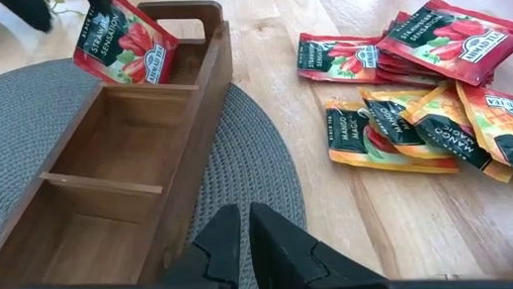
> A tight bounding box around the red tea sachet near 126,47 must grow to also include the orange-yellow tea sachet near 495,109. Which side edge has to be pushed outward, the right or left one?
Right.
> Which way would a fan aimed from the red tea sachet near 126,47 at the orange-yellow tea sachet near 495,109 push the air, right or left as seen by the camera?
Right.
